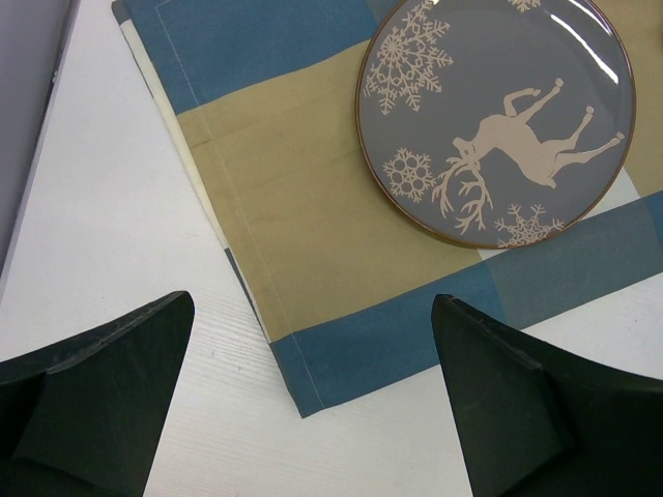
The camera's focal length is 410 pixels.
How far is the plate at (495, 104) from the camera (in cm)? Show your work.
Actual span ~ 21.6 cm
Edge pixels: (357, 124), (633, 124)
Span in pixels = 633 - 357 = 276 px
Depth = focal length * actual span / span in pixels = 410 * 21.6 / 276 = 32.1 cm
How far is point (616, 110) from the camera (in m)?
0.311
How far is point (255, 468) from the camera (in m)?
0.329
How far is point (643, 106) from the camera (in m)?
0.321
